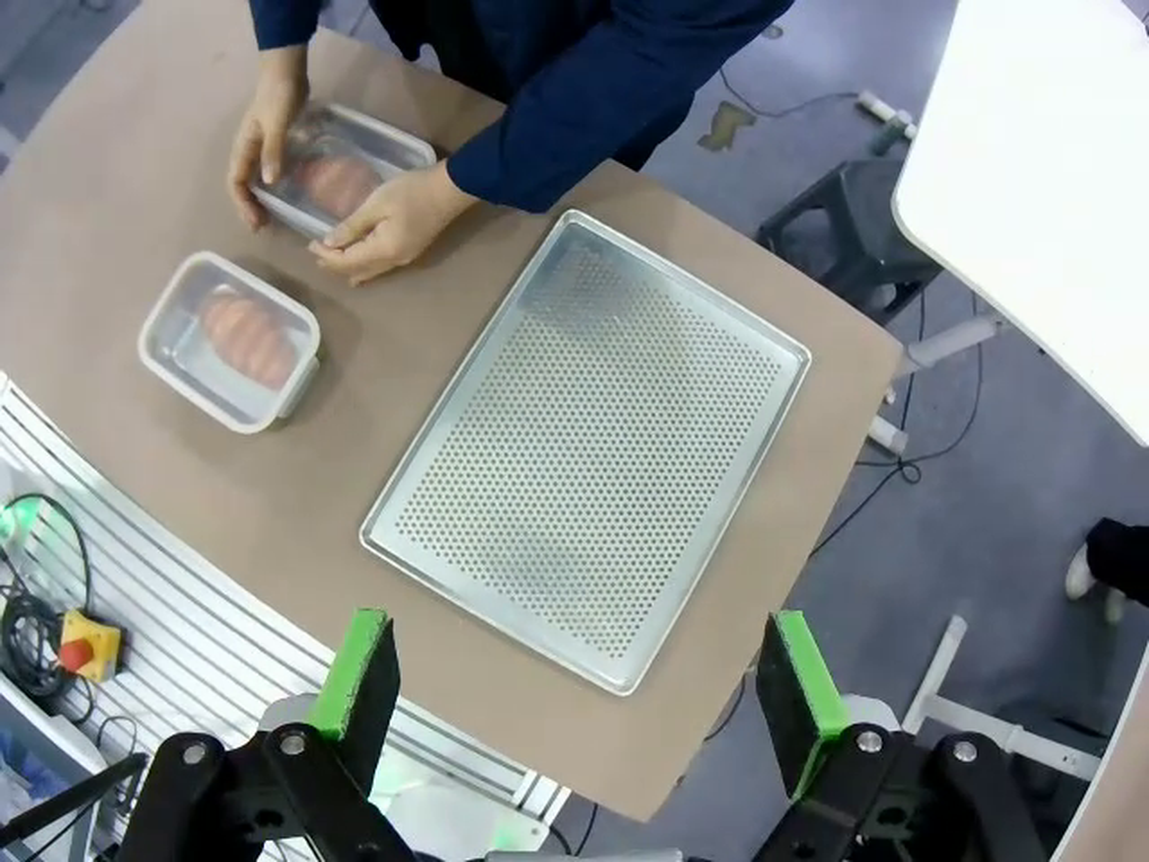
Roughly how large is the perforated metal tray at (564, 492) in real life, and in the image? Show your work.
Real size ≈ 40.7 cm
Opposite edges: (489, 621), (694, 279)
Size in pixels = √((694 - 489)² + (621 - 279)²) = 399 px
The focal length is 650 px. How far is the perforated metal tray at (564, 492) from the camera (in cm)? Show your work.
Depth = focal length × real size / size in pixels = 650 × 40.7 / 399 = 66.3 cm
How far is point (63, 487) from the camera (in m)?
0.710
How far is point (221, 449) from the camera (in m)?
0.609
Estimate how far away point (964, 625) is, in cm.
152.4
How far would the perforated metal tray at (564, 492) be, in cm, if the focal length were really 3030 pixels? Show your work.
Depth = focal length × real size / size in pixels = 3030 × 40.7 / 399 = 309.1 cm
